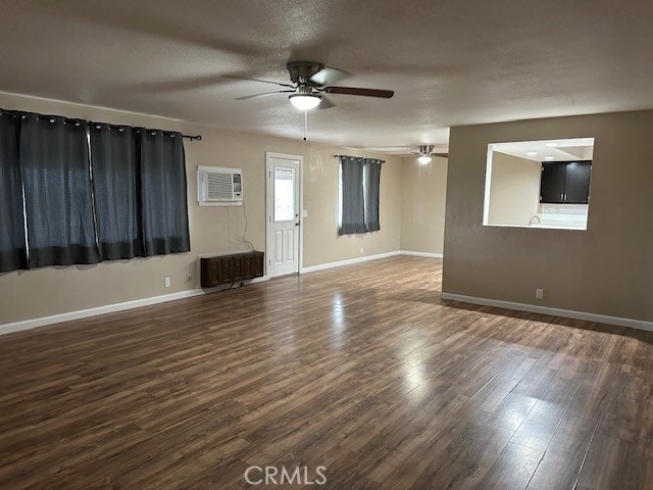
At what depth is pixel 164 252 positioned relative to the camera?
582 cm

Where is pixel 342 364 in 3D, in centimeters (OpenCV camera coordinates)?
(14, 104, 376)

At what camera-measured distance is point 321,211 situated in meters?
8.54

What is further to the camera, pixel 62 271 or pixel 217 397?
pixel 62 271

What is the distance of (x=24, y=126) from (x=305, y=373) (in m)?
3.79

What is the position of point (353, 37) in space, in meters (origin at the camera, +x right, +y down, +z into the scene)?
(0.17, -1.29, 2.69)

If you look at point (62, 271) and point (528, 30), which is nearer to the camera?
point (528, 30)

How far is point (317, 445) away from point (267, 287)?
14.9 ft

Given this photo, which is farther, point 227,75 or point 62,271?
point 62,271

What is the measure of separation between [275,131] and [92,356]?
13.6ft

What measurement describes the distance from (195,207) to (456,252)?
379 cm

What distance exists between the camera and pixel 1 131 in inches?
170

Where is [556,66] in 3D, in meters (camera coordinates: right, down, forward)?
(1.69, -1.31, 3.19)

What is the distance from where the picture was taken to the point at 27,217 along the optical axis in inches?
178

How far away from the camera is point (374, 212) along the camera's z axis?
9883 millimetres

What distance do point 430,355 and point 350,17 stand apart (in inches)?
114

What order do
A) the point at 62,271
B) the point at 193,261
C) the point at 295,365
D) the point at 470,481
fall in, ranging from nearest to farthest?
the point at 470,481 → the point at 295,365 → the point at 62,271 → the point at 193,261

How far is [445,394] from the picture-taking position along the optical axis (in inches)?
126

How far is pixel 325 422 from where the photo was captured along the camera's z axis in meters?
2.80

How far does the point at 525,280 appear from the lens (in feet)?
18.4

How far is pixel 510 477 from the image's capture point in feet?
7.43

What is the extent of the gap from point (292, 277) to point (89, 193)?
3.75m

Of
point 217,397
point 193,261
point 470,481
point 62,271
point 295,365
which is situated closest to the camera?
point 470,481
